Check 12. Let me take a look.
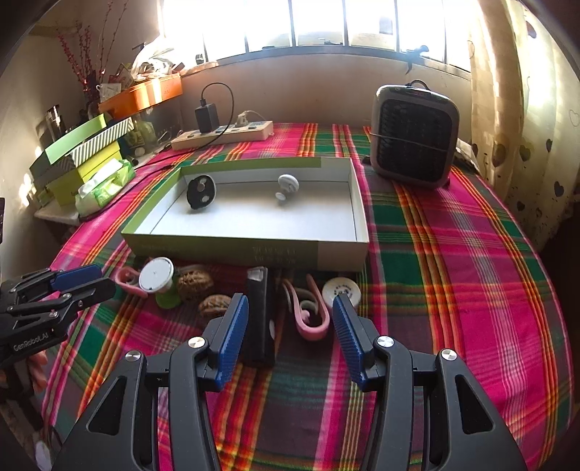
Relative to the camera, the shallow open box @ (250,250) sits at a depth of 173 mm.
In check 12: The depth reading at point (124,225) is 263 mm.
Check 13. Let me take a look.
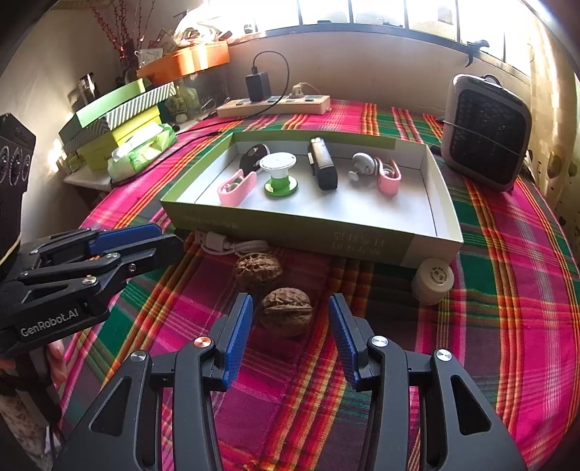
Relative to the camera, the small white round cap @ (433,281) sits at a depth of 115 mm.
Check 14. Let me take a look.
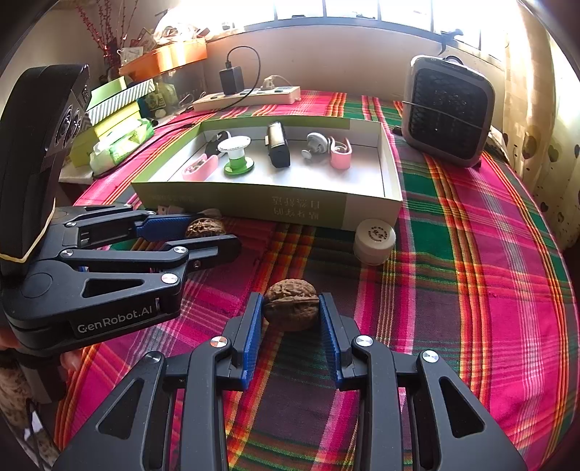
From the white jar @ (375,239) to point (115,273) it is 141 mm.
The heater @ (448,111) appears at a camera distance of 172 mm.
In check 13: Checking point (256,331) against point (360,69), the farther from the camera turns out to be point (360,69).
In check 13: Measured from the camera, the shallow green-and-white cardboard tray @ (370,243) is 136 mm away.
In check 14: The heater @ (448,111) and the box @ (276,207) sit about 229 mm from each other.
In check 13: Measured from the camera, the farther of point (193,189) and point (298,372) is point (193,189).
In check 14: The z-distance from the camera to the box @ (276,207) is 158 mm.
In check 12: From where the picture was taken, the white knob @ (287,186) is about 250 mm away.
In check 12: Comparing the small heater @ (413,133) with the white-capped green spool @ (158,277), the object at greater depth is the small heater.
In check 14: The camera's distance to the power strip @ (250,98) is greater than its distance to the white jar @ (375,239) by 262 mm.
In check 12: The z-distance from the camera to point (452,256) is 177 mm.
